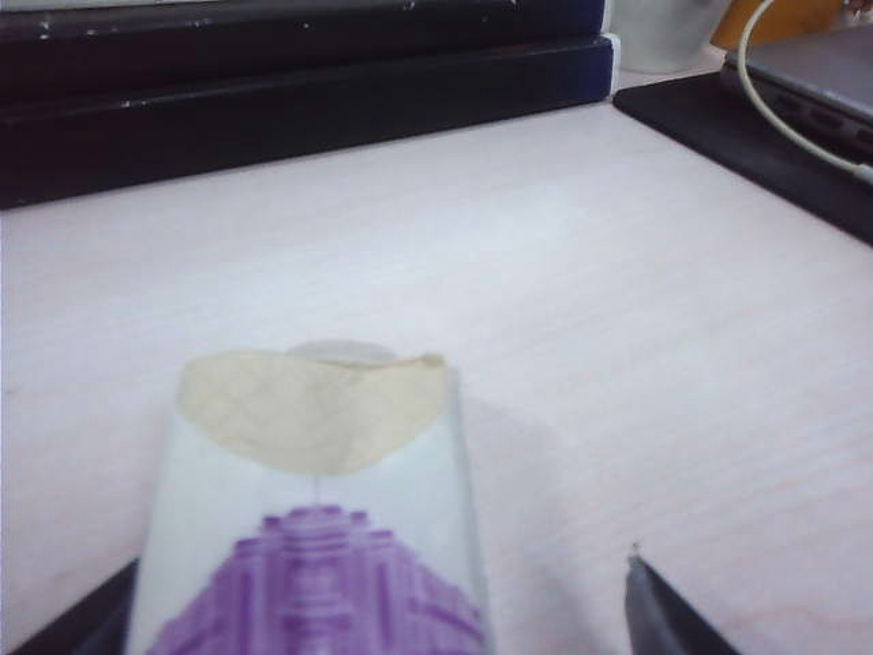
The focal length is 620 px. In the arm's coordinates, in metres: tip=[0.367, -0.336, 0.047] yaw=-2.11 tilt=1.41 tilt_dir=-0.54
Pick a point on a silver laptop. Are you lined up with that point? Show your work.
Silver laptop: at (813, 78)
Where the gripper would land if lowered vertically: (389, 637)
Gap right in the image ≈ 0.167 m
Gap up in the image ≈ 0.234 m
Image right, in the arm's axes = (cos(yaw), sin(yaw)) = (cos(-2.11), sin(-2.11)) = (-0.513, -0.858)
Image up, in the arm's axes = (-sin(yaw), cos(yaw)) = (0.858, -0.513)
Move = gap right × image right + gap up × image up = 0.167 × (-0.513, -0.858) + 0.234 × (0.858, -0.513) = (0.115, -0.263) m
Target = tip + move = (0.367, -0.336) + (0.115, -0.263) = (0.482, -0.599) m
Length of the move = √(0.115² + (-0.263)²) = 0.287 m
Lined up (within 0.02 m)? 0.287 ≥ 0.02, so no
